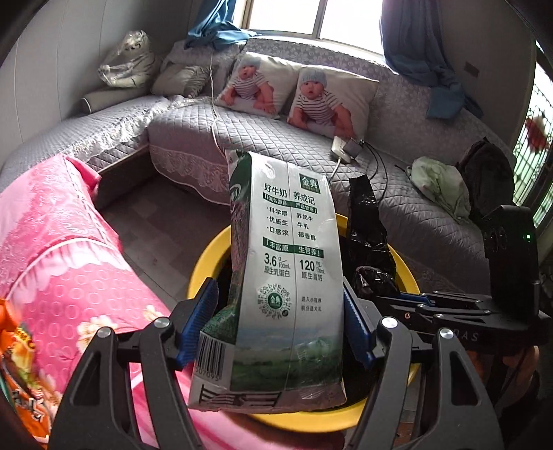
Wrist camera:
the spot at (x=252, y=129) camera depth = 74.8 cm
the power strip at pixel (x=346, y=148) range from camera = 69.3 cm
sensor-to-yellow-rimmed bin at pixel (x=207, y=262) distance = 20.4 cm
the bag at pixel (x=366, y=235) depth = 19.3 cm
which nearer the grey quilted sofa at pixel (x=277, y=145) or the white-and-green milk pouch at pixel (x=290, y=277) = the white-and-green milk pouch
